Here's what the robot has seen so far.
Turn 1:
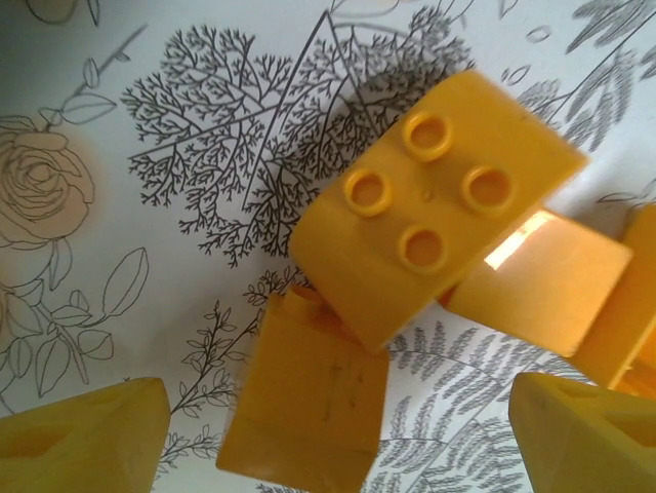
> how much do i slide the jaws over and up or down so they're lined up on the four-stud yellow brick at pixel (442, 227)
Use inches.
0.8 right and 1.7 up
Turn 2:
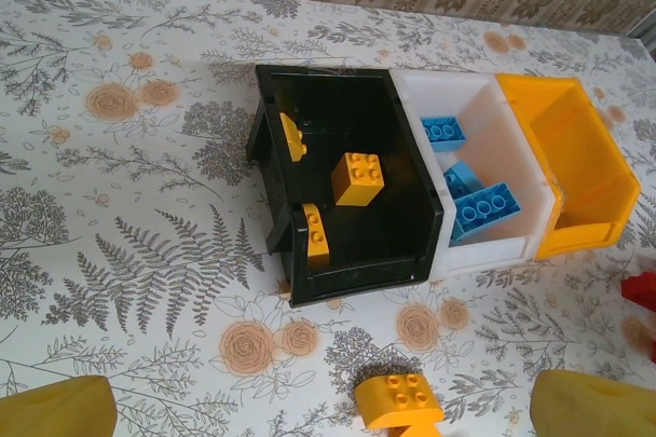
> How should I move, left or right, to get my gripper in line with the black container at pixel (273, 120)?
left
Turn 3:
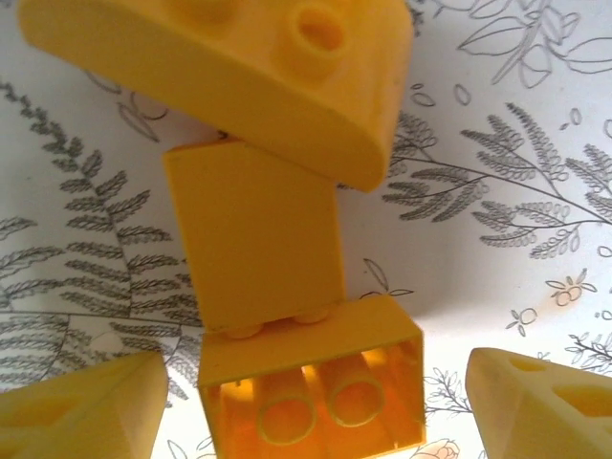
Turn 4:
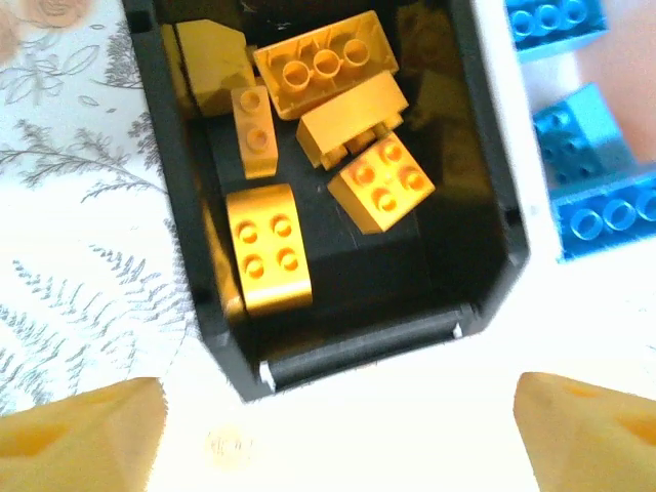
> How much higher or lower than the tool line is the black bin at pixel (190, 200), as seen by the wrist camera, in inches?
1.1 up
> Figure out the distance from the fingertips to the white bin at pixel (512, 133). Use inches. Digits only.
4.6
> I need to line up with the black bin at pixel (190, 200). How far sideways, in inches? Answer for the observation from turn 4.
1.9 left
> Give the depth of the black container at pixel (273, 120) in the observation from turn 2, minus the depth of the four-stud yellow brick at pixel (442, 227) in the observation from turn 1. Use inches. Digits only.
9.1
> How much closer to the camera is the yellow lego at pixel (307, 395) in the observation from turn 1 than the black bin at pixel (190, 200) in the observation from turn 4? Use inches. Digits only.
1.6
